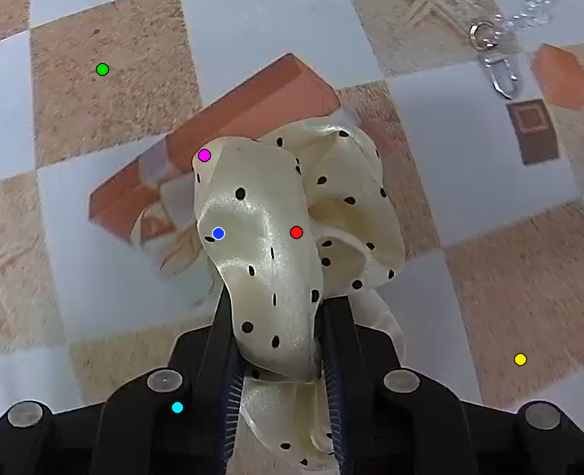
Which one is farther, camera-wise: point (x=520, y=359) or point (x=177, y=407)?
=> point (x=520, y=359)
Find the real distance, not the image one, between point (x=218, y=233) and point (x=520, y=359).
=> 120 millimetres
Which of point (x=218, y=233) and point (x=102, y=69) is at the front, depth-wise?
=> point (x=218, y=233)
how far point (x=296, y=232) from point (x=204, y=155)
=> 32 millimetres
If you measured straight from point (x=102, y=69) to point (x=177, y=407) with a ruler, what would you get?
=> 135 millimetres
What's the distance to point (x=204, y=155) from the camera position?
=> 113 millimetres
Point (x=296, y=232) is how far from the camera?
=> 103 millimetres
